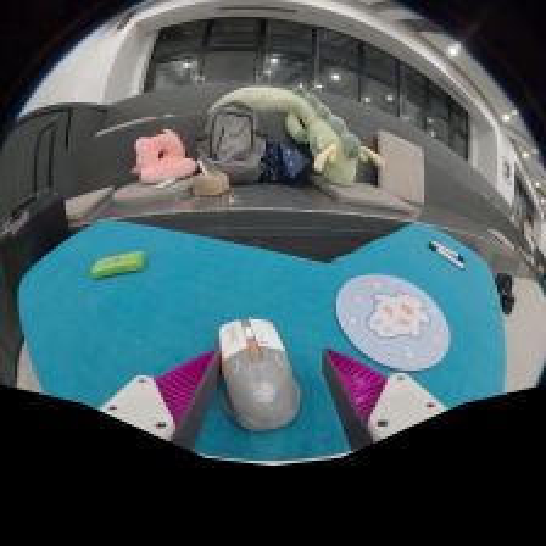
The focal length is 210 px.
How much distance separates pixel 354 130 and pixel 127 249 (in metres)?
1.337

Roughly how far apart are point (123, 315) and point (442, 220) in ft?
4.849

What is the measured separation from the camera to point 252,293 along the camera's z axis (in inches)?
11.93

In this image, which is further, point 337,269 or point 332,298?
point 337,269

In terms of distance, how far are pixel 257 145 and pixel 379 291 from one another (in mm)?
910

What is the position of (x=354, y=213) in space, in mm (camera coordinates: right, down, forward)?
(295, -214, 716)

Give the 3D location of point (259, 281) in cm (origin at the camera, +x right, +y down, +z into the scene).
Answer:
(-2.1, 1.4, 32.8)

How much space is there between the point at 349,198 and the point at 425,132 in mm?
1993

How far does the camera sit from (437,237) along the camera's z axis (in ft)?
2.069

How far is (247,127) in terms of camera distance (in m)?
0.858

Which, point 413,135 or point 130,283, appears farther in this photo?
point 413,135

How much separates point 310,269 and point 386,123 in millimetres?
2050

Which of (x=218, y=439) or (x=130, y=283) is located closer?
(x=218, y=439)

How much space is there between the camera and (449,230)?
82.8 cm

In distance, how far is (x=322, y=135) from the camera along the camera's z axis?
32.10 inches

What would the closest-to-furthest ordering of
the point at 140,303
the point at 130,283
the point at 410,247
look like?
the point at 140,303
the point at 130,283
the point at 410,247

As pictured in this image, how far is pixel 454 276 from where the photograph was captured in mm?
391

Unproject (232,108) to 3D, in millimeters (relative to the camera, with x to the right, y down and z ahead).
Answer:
(-198, -798, 796)

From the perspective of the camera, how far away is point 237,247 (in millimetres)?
421

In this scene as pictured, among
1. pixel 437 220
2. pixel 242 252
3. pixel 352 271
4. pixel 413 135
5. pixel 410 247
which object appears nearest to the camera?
pixel 352 271

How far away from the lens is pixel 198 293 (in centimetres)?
29.2

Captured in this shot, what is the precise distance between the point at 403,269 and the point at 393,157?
1141 mm

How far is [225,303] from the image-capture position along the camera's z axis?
0.280 metres
